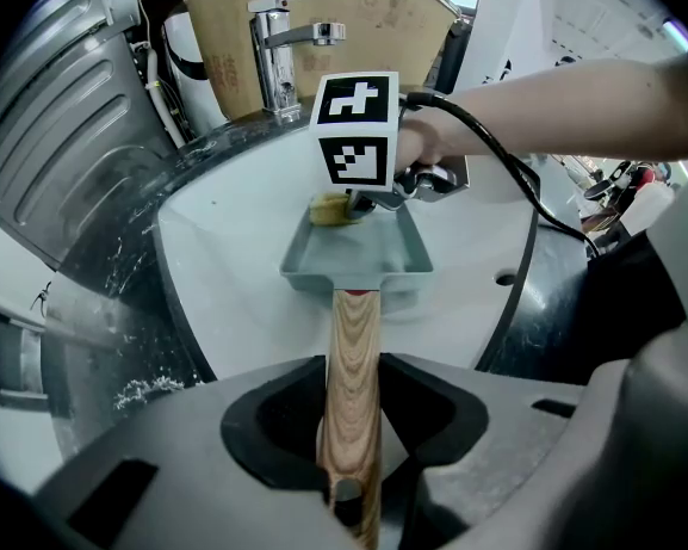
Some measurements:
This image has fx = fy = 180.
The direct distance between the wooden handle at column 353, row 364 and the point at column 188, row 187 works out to ten inches.
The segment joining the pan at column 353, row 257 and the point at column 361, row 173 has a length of five inches.
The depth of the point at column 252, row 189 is nine inches.
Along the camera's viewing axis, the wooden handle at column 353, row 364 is four inches out.
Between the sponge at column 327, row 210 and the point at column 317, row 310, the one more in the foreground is the point at column 317, row 310.
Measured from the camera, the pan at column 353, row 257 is nine inches away.
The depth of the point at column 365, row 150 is five inches.
